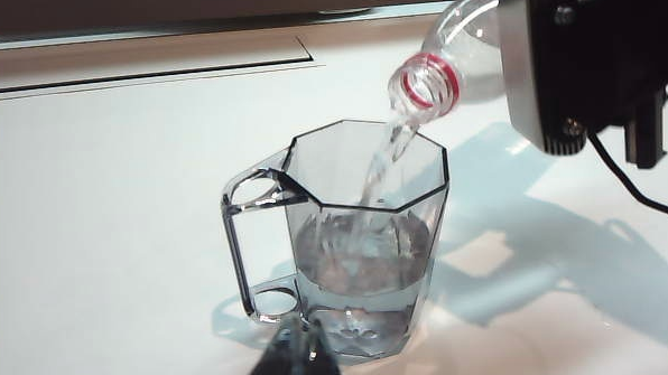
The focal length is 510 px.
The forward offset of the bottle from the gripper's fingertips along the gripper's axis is 164 mm.
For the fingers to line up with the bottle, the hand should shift 56 mm right.
